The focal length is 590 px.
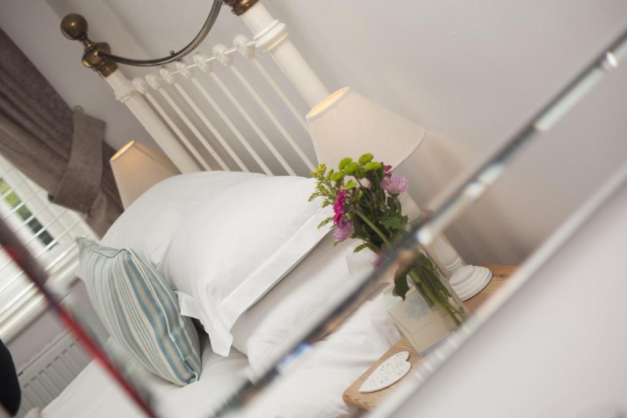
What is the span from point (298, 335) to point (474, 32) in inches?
25.8

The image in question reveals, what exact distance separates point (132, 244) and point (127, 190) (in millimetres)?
407

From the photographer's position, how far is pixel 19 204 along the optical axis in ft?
1.07

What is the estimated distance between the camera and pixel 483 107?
0.80 metres

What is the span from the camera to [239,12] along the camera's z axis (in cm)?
113

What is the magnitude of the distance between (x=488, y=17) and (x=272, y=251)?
1.56ft

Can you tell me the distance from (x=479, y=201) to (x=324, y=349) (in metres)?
0.10

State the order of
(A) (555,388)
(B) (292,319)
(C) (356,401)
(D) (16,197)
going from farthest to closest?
(B) (292,319) > (C) (356,401) > (D) (16,197) > (A) (555,388)

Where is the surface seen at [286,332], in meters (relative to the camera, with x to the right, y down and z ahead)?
(-0.04, 0.19, 0.89)

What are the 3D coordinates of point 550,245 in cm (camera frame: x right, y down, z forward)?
(12, 2, 29)

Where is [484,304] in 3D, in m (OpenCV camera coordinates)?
(0.08, 0.05, 0.29)

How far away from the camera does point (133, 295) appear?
2.58 feet

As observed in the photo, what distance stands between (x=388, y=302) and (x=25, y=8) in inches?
69.0

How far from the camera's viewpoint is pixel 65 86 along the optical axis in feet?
6.03

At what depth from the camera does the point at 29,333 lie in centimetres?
34

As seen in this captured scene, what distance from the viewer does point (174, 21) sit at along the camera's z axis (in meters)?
1.50

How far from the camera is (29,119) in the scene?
5.46 ft

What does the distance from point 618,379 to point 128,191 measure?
1.54 meters

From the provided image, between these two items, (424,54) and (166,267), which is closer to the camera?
(424,54)

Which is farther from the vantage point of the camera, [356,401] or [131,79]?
[131,79]

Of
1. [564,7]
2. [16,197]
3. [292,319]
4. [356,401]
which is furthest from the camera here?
[292,319]

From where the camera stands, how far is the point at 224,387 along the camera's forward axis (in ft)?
1.15

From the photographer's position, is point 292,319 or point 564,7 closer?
point 564,7
